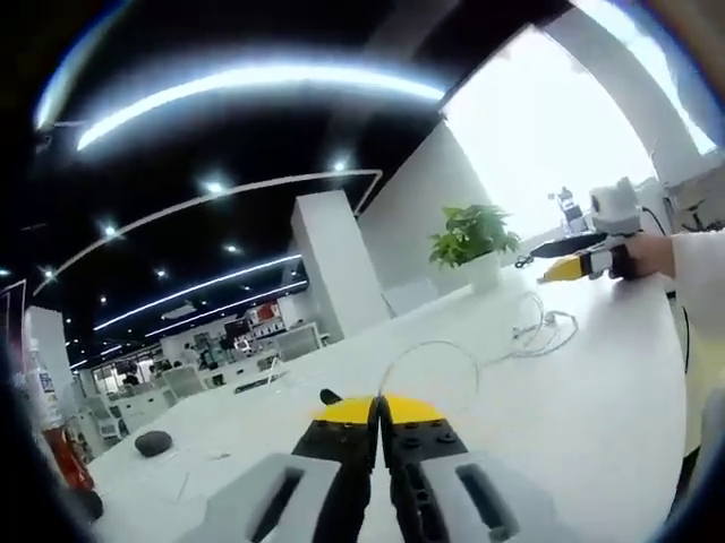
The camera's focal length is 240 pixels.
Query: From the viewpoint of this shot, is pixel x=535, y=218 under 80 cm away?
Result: no
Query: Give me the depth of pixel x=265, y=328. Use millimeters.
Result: 4612
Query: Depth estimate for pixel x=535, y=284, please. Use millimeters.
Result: 516
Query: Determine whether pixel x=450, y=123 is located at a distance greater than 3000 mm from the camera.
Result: no
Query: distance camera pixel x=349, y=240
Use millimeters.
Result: 2937
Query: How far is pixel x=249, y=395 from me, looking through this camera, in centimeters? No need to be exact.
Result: 49
